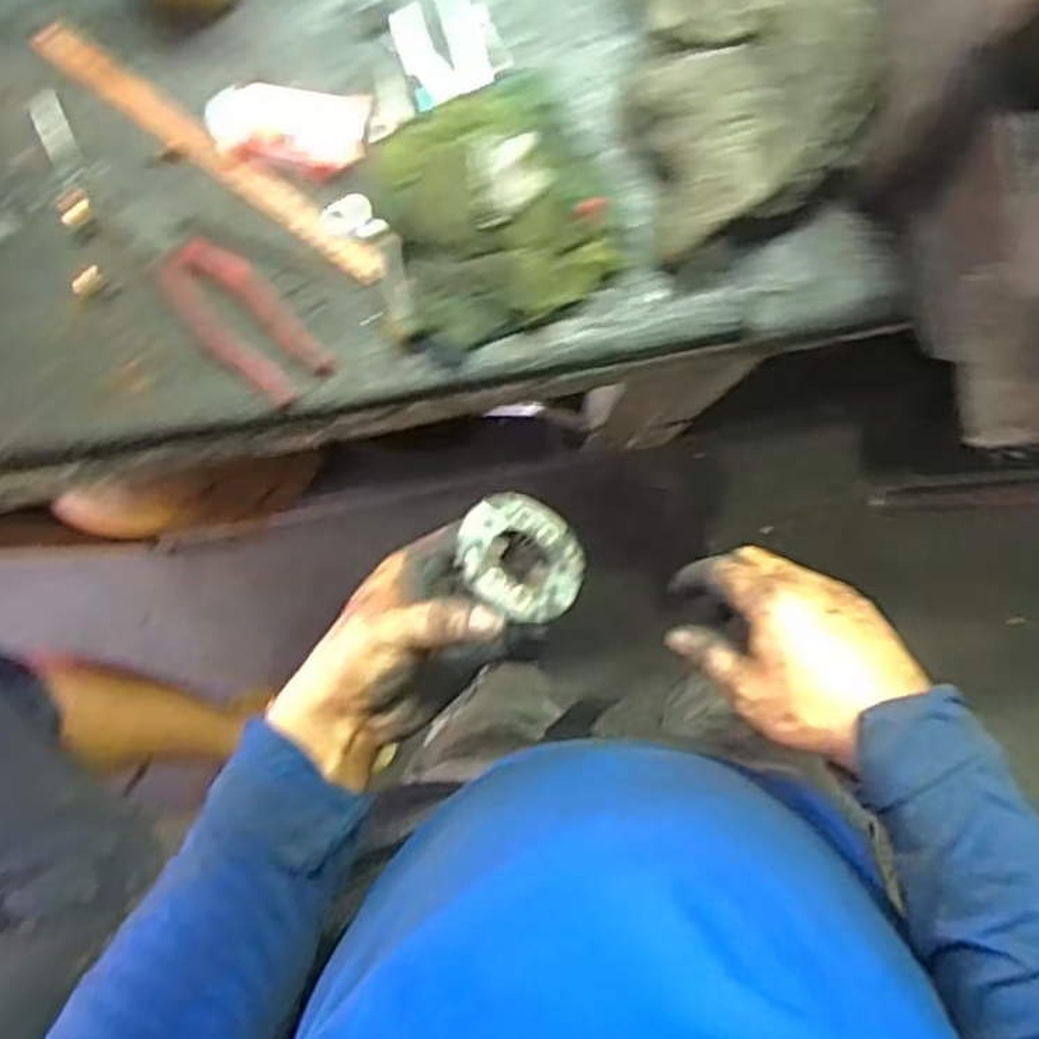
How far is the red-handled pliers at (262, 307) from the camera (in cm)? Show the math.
Edges: (168, 252), (295, 399)
Real size across the line of sight ~ 13.3 cm
Size in the image = sqrt((295 - 168)**2 + (399 - 252)**2) = 194 px
Focal length ~ 840 px
Distance from the camera = focal length * real size / size in the image = 840 * 13.3 / 194 = 57.6 cm
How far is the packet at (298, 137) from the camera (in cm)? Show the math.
Edges: (204, 120), (366, 140)
Real size across the line of sight ~ 11.0 cm
Size in the image = sqrt((366 - 204)**2 + (140 - 120)**2) = 163 px
Distance from the camera = focal length * real size / size in the image = 840 * 11.0 / 163 = 56.7 cm
